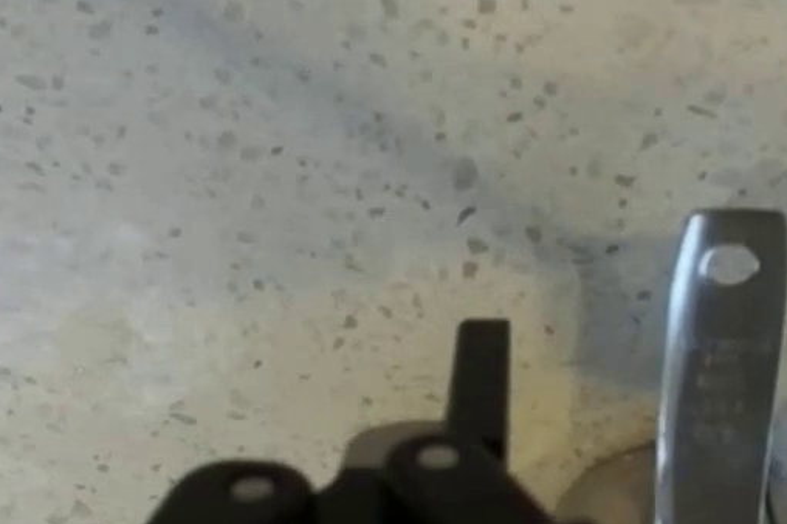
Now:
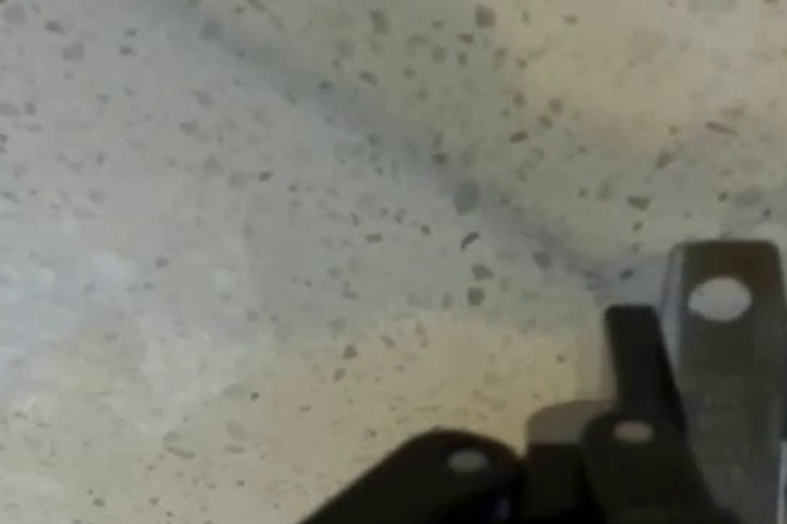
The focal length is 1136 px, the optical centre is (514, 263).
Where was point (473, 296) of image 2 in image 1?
[467, 269]
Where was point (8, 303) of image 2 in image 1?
[26, 270]
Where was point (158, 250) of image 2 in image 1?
[172, 220]
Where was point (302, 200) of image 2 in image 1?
[311, 175]
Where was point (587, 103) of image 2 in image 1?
[579, 86]
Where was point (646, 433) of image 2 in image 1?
on the gripper
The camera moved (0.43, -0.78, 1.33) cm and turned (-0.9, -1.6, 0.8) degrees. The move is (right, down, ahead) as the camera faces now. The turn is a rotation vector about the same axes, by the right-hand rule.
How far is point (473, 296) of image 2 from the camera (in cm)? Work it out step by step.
Match in image 1: (467, 269)
Lens distortion: small
With the camera's turn undone = (467, 269) rotated by (0.9, 1.6, -0.8) degrees = (499, 252)
Disparity in y = 252 - 296 = -44 px
Pixels from centre = 252 - 263 = -11 px
Depth = (focal length * move down - pixels from centre * move ahead) / disparity = (1136 * (-0.78) - (-11) * 1.33) / (-44) = (-886.08 - (-14.63)) / (-44) = -871.45 / (-44) = 19.8 cm
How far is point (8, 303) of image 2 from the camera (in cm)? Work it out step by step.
Match in image 1: (26, 270)
Lens distortion: small
With the camera's turn undone = (26, 270) rotated by (0.9, 1.6, -0.8) degrees = (63, 259)
Disparity in x = 63 - 8 = 55 px
Pixels from centre = 63 - 514 = -451 px
Depth = (focal length * move right - pixels from centre * move ahead) / disparity = (1136 * 0.43 - (-451) * 1.33) / 55 = (488.48 - (-599.83)) / 55 = 1088.31 / 55 = 19.8 cm
